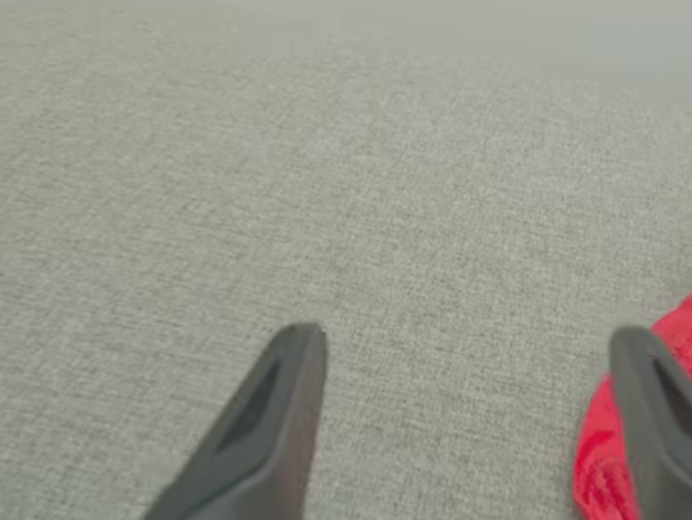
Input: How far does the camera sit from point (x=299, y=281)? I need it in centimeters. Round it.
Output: It's about 24 cm away.
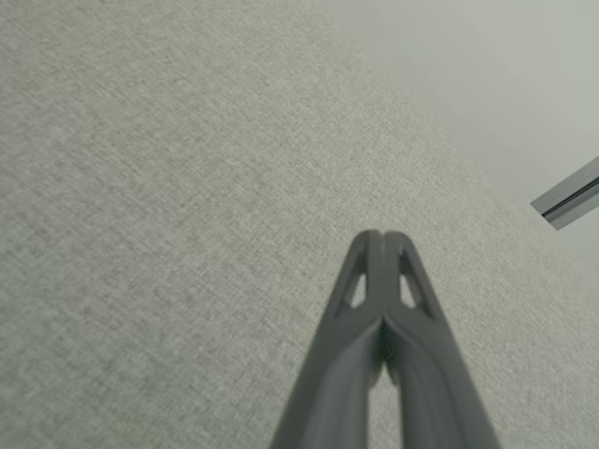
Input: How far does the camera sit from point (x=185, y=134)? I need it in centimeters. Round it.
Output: It's about 21 cm away.
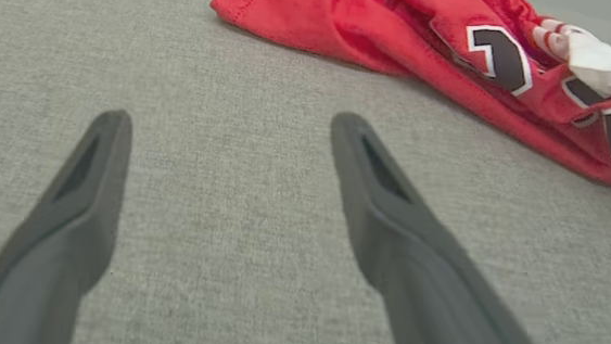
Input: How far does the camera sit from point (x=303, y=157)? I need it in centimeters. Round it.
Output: It's about 23 cm away.
